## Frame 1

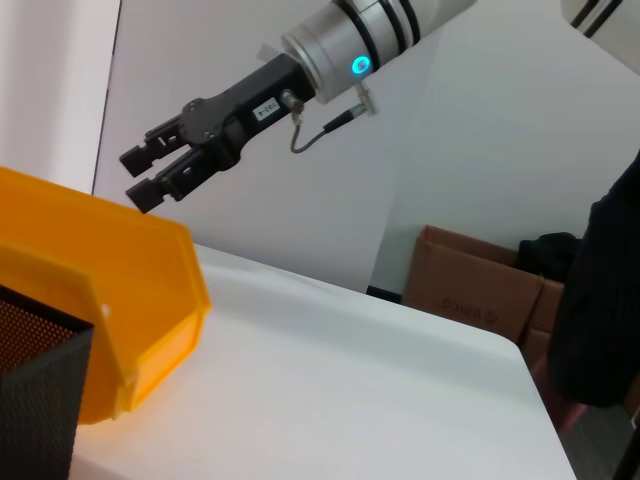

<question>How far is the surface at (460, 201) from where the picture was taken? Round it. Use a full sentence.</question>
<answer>Looking through the camera, the surface at (460, 201) is about 121 inches away.</answer>
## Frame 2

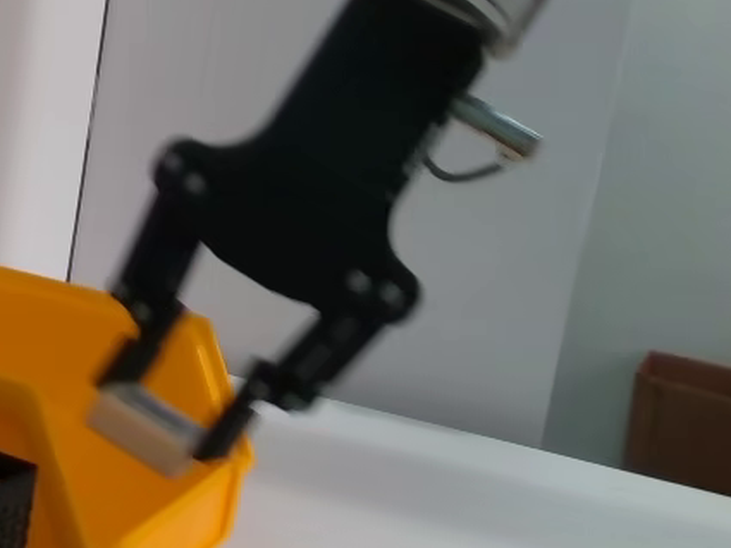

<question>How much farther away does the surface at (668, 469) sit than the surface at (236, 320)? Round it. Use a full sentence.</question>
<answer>Subtracting the depth of the surface at (236, 320) from that of the surface at (668, 469) gives 72 inches.</answer>
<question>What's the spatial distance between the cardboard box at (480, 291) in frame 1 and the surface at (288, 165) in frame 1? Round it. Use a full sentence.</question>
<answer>From the cardboard box at (480, 291) in frame 1 to the surface at (288, 165) in frame 1 it is 80 inches.</answer>
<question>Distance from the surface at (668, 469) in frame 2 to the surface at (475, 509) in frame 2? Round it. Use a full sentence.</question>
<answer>The distance of the surface at (475, 509) in frame 2 from the surface at (668, 469) in frame 2 is about 85 inches.</answer>
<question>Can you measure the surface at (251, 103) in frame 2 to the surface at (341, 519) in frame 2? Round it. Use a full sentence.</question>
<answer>distance from the surface at (251, 103) in frame 2 to the surface at (341, 519) in frame 2 is roughly 14 inches</answer>
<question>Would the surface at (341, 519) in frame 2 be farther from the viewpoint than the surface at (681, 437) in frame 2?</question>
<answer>No</answer>
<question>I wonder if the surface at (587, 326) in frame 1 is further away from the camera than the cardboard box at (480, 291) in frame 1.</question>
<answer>No</answer>
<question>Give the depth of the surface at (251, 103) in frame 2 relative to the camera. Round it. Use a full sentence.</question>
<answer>Looking through the camera, the surface at (251, 103) in frame 2 is about 32 inches away.</answer>
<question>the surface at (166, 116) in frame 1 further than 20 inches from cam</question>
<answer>Yes</answer>
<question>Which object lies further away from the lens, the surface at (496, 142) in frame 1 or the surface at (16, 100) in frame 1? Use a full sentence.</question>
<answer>For the surface at (496, 142) in frame 1 versus the surface at (16, 100) in frame 1, the deeper object is the surface at (496, 142) in frame 1.</answer>
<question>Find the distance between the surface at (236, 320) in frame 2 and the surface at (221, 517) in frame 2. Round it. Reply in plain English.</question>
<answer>Straight-line distance, the surface at (236, 320) in frame 2 to the surface at (221, 517) in frame 2: 14 inches.</answer>
